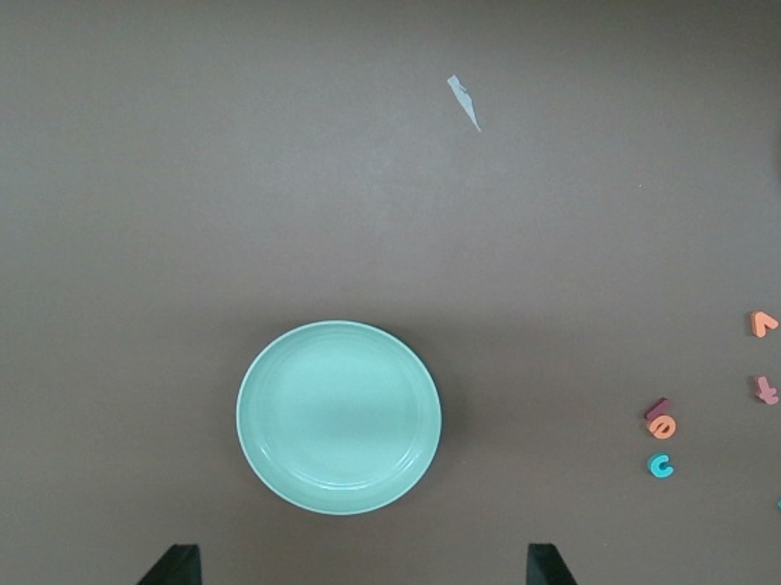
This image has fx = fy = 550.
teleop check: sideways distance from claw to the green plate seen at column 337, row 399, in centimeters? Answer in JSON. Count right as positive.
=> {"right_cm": -5.3}
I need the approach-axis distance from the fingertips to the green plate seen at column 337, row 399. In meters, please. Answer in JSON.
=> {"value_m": 0.384}
